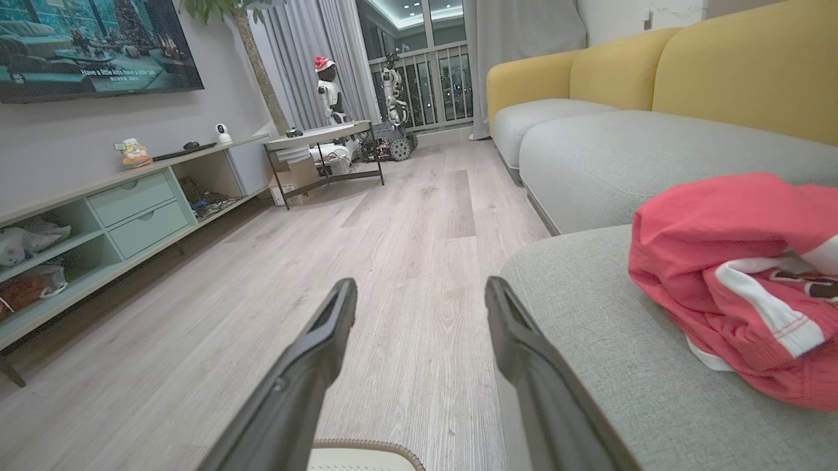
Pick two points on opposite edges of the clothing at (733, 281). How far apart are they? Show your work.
Actual size ≈ 15.3 cm
Opposite edges: (733, 176), (733, 369)
Size in pixels = 369 - 176 = 193 px
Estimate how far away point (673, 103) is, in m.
1.310
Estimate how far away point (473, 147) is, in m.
3.047
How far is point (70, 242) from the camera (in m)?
1.299
